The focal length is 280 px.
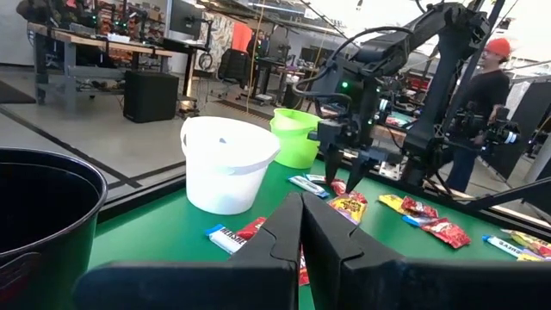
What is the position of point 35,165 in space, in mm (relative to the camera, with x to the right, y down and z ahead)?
(-210, 7, 240)

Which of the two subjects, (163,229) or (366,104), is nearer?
(163,229)

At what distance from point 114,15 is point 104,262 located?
413.7cm

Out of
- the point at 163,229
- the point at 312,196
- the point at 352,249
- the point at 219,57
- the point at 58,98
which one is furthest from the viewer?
the point at 219,57

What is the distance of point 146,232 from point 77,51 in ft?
12.38

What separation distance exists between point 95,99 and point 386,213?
14.241 ft

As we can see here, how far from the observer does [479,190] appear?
3605 mm

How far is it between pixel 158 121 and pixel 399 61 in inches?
141.32

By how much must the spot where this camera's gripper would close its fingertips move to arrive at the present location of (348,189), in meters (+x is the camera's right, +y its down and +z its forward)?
(0.124, 0.042, 0.418)

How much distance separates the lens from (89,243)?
202 mm

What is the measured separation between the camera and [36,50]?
313.1cm

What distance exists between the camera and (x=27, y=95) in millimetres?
3298

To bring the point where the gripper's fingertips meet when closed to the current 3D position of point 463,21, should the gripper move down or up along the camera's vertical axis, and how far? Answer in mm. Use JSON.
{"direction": "up", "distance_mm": 287}

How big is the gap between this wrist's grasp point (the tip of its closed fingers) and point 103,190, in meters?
0.17

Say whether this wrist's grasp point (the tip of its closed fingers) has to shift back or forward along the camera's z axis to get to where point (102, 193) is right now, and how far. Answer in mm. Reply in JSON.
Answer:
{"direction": "forward", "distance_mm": 93}

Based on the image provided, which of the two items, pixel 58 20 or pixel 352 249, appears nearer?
pixel 352 249

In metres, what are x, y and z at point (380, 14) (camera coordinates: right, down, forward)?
(1.490, -2.080, 4.016)

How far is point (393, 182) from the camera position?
0.72 m

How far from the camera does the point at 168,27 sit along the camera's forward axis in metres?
3.75

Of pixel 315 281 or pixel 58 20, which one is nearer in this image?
pixel 315 281

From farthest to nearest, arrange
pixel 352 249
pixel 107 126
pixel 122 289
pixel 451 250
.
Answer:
pixel 107 126, pixel 451 250, pixel 352 249, pixel 122 289

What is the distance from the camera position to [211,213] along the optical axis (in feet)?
1.38

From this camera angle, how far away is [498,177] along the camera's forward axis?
4.52 meters

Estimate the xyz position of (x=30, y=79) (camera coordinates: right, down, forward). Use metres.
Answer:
(-3.507, -1.106, 3.921)

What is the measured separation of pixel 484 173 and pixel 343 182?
508.0cm

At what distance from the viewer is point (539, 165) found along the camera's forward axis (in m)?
3.96

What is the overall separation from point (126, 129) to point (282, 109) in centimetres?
293.4
